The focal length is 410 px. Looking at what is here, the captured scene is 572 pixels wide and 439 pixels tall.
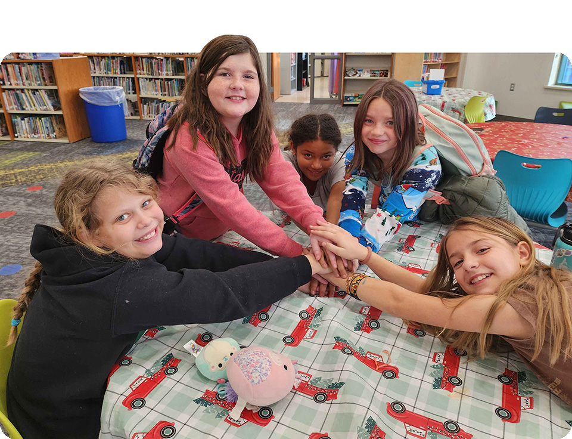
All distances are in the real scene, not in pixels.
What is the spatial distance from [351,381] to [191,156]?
784mm

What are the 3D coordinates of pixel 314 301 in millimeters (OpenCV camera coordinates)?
(83, 235, 1173)

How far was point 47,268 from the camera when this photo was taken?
893 mm

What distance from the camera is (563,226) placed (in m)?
1.30

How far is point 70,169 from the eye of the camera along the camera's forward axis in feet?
3.23

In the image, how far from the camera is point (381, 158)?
1.57 m

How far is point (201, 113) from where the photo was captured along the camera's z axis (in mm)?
1291

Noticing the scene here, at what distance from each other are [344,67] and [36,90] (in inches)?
188

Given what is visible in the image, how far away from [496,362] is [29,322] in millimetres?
1074

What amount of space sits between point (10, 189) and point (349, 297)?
131 inches

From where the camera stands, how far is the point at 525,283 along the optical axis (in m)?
0.93

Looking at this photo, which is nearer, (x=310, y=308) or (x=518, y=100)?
(x=310, y=308)

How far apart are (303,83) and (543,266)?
9.27 m

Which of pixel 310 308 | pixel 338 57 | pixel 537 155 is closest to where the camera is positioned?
pixel 310 308

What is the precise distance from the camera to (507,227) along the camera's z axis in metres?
1.07

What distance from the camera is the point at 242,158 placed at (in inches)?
56.6

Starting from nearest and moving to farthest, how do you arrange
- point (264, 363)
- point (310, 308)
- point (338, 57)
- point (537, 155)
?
point (264, 363) < point (310, 308) < point (537, 155) < point (338, 57)

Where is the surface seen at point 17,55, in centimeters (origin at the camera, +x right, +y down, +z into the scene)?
(-318, -194, 484)

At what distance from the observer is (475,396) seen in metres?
0.86

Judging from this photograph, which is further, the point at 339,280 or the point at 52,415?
the point at 339,280

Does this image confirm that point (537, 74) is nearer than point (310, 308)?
No

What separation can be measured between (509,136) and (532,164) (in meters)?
0.74

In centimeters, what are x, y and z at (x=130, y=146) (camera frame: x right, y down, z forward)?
(-185, -86, 484)
